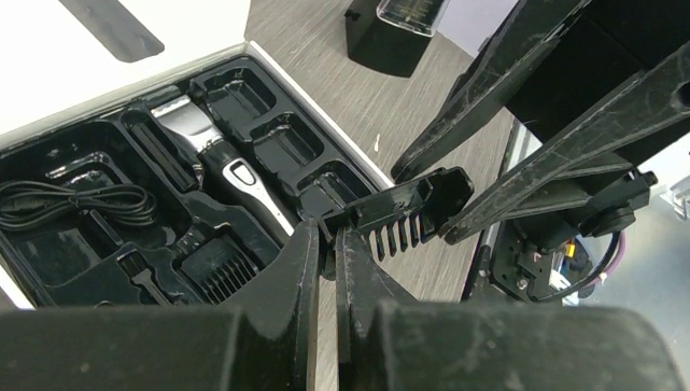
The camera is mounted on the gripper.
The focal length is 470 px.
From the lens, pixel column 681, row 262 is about 67cm away.
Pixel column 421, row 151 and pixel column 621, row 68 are 8cm apart.
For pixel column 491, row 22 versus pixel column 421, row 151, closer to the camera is pixel column 421, row 151.
